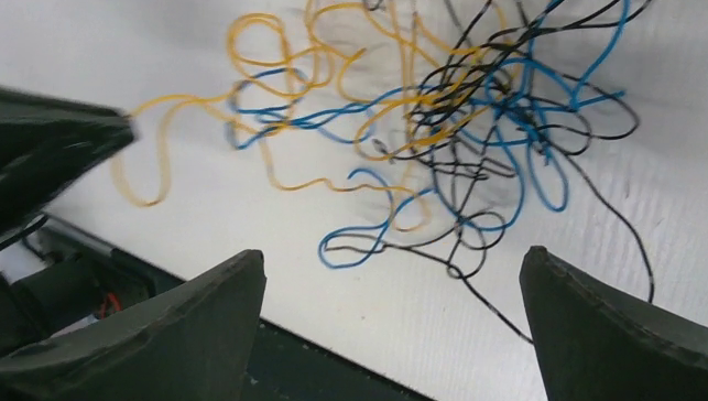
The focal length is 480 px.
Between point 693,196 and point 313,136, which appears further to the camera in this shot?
point 313,136

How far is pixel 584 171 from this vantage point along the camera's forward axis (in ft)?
0.66

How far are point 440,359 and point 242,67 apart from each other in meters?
0.22

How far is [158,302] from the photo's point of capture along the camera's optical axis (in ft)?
0.33

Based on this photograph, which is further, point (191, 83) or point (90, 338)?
point (191, 83)

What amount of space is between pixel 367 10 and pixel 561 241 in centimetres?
14.8

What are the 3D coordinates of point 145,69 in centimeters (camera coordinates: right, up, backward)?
(-14.9, 9.4, -34.9)

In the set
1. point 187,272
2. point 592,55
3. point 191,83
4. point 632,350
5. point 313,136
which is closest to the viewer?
point 632,350

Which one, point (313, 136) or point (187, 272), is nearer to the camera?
point (313, 136)

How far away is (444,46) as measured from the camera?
0.717 feet

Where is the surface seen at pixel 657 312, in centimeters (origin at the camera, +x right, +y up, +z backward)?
(5.8, -2.2, -8.6)

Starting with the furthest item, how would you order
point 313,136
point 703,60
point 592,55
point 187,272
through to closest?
point 187,272, point 313,136, point 592,55, point 703,60

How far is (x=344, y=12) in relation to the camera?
24.3 centimetres

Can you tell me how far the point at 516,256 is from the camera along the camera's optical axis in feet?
0.77

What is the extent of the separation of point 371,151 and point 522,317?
12.2cm

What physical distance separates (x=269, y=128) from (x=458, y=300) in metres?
0.16

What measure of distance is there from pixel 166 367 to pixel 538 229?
0.18m

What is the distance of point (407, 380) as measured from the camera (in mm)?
312

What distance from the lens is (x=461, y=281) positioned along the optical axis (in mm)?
260

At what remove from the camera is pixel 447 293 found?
10.56 inches

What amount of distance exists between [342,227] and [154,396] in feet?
0.70

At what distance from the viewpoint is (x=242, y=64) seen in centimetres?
29.4

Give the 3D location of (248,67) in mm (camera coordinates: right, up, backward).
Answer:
(-65, 81, -293)
